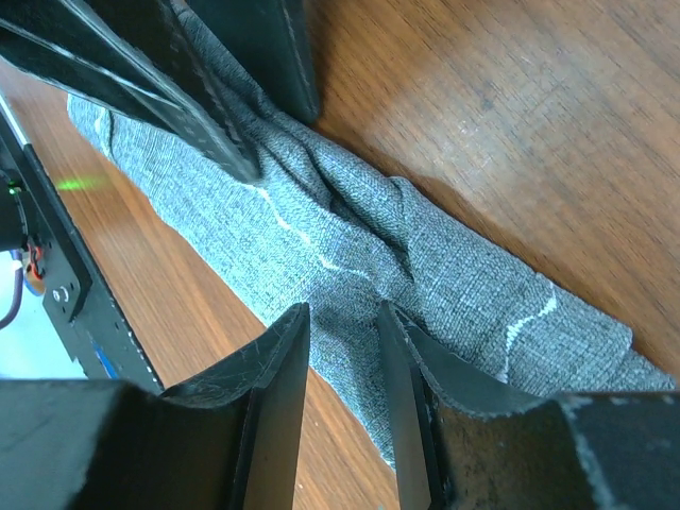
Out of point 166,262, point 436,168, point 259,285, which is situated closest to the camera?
point 436,168

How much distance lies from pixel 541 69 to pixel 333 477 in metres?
0.193

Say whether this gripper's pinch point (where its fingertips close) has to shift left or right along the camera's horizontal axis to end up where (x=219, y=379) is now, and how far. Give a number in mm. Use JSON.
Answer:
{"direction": "left", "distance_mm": 23}

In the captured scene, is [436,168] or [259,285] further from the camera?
[259,285]

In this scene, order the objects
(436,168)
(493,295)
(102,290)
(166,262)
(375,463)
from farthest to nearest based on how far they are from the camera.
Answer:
(102,290)
(166,262)
(375,463)
(436,168)
(493,295)

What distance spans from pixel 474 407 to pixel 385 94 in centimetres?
10.8

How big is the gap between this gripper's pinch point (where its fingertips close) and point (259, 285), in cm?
3.5

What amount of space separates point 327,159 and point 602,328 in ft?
0.304

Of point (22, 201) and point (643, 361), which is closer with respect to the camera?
point (643, 361)

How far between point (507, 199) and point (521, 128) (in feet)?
0.066

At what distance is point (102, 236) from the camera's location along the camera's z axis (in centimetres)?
29.8

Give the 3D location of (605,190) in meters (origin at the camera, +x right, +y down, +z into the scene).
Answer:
(0.067, -0.018, 0.107)

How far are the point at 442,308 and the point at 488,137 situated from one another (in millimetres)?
52

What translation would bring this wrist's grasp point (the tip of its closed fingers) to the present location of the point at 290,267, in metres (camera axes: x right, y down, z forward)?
(-0.019, -0.016, 0.001)

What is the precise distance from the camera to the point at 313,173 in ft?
0.449

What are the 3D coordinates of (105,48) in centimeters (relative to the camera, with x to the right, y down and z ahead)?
(-6.1, -5.3, 10.3)

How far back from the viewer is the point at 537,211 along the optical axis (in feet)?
0.389

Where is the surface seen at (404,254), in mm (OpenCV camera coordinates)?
(17, -2, 130)

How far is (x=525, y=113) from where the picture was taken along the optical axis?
114 mm

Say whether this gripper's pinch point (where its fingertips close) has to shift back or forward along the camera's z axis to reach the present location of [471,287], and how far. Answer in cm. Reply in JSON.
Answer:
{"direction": "back", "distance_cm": 3.6}

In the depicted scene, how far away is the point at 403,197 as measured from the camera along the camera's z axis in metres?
0.127

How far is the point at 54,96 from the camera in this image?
28.9 cm

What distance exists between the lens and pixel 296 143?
0.138 m

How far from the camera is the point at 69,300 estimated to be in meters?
0.337

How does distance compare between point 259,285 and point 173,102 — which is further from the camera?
point 259,285

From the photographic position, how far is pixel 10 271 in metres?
0.438
